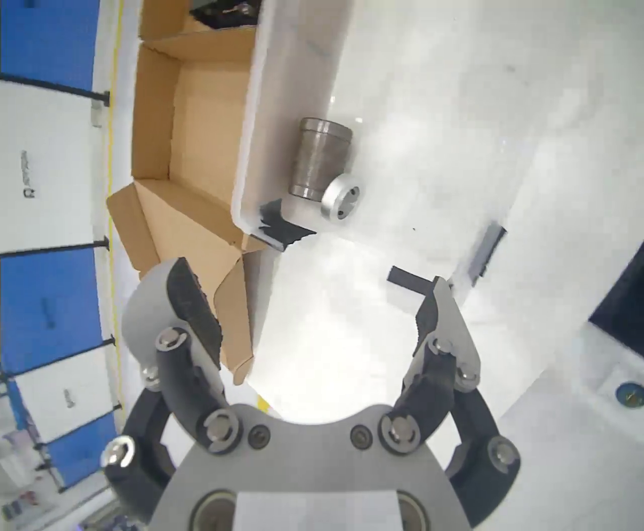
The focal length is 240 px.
<question>I want to know how far the open cardboard box at (202,125) is from the camera. Measure in millimeters. Reply in plain English.</question>
<answer>Maybe 375 millimetres.</answer>
<question>Please give distance of the spot at (383,96) from the steel sleeve at (323,155). Measure in millimeters. Reply in plain English.</question>
<answer>The distance is about 82 millimetres.</answer>
<question>Camera-to-white tray at (246,151) range? Measure in millimeters. Reply in plain English.</question>
<answer>Approximately 209 millimetres.</answer>
<question>How far away does the spot at (325,24) sit from the point where this was shot? Measure in millimeters. Reply in plain English.</question>
<answer>The spot at (325,24) sits about 207 millimetres away.</answer>
<question>How far into the scene is the small aluminium disc at (342,195), counting from the camera? Measure in millimeters. Reply in plain English.</question>
<answer>Close to 217 millimetres.</answer>
<question>Checking: how far is the spot at (241,13) from the small aluminium disc at (342,195)? Measure in millimeters. Reply in plain English.</question>
<answer>Close to 250 millimetres.</answer>
